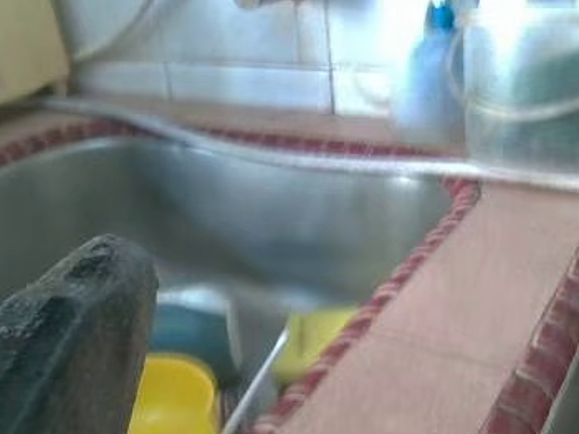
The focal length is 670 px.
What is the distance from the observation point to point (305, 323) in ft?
1.65

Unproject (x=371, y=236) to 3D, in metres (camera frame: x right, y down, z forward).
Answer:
(0.059, 0.014, 0.479)

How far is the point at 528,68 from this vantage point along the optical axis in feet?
1.14

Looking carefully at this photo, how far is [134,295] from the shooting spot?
9.1cm

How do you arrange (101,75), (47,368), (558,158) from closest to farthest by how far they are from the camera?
1. (47,368)
2. (558,158)
3. (101,75)

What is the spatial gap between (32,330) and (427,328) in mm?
221

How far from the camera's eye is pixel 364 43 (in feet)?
1.73

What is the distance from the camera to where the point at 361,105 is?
1.801ft

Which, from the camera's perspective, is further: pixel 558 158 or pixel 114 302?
pixel 558 158

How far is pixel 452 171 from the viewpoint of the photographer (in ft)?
1.33

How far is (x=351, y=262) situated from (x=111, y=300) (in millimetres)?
426

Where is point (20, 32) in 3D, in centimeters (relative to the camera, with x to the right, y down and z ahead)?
(-25.3, -17.4, 64.2)

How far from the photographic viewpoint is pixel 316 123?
21.23 inches

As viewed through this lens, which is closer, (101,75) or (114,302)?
(114,302)

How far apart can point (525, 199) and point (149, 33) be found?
421 mm

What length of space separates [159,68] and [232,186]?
0.19 metres

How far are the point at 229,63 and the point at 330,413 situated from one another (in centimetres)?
43.8

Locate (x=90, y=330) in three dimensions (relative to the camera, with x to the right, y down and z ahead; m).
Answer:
(-0.022, 0.013, 0.074)

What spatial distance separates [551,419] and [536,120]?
0.586 ft

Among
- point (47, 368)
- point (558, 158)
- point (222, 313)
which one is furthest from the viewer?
point (222, 313)

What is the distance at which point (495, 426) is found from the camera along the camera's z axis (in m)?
0.22

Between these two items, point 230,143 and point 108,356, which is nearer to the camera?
point 108,356

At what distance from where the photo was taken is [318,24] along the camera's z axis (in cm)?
54.6
